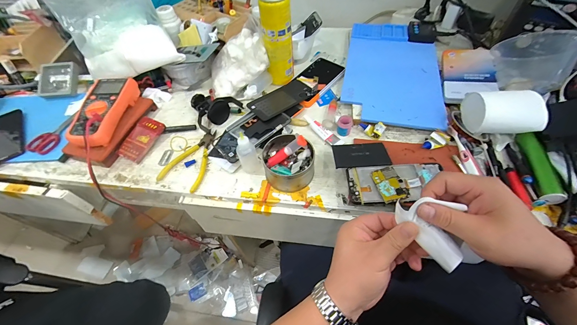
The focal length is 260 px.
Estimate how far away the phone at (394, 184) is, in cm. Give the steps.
Opposite edges: (346, 175), (442, 169)
Real span parallel to the image plane ≈ 16.4 cm
Span in the image = sqrt((442 - 346)^2 + (175 - 169)^2) = 96 px
Distance from the camera = focal length * real span / span in the image = 260 * 16.4 / 96 = 44.4 cm
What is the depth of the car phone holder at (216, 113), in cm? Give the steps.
Opposite edges: (191, 106), (243, 106)
Real span parallel to the image plane ≈ 12.0 cm
Span in the image = 243 - 191 = 52 px
Distance from the camera = focal length * real span / span in the image = 260 * 12.0 / 52 = 60.0 cm
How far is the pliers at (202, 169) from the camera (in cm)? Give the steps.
Opposite edges: (215, 130), (193, 192)
Real span parallel to the image plane ≈ 13.7 cm
Span in the image = sqrt((215 - 193)^2 + (192 - 130)^2) = 66 px
Distance from the camera = focal length * real span / span in the image = 260 * 13.7 / 66 = 54.0 cm
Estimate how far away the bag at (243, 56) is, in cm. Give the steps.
Opposite edges: (262, 38), (214, 95)
Real span parallel to the image plane ≈ 17.9 cm
Span in the image = sqrt((262 - 214)^2 + (95 - 38)^2) = 75 px
Distance from the camera = focal length * real span / span in the image = 260 * 17.9 / 75 = 62.1 cm
